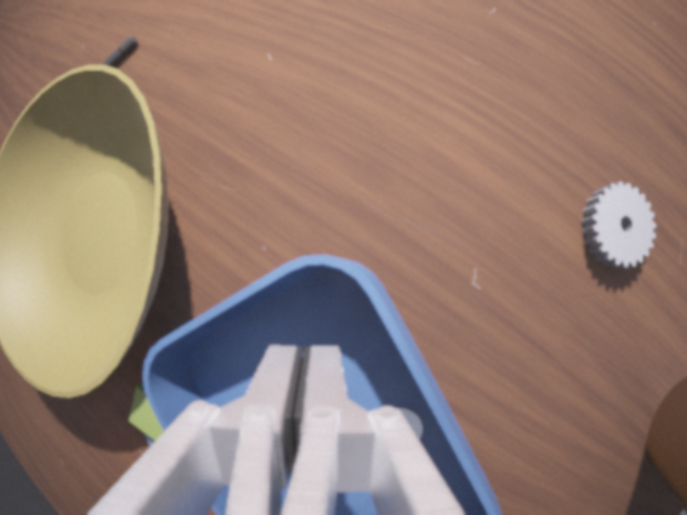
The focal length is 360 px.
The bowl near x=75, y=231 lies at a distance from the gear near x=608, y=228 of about 12 inches.
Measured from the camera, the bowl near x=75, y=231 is 8 inches away.
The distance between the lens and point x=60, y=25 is 9 inches.
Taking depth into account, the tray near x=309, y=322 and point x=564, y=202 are 5 inches apart.
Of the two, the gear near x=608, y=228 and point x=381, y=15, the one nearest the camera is the gear near x=608, y=228.
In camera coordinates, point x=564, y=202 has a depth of 6 inches.
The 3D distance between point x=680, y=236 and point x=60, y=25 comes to 21 inches.
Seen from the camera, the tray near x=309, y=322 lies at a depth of 6 inches.
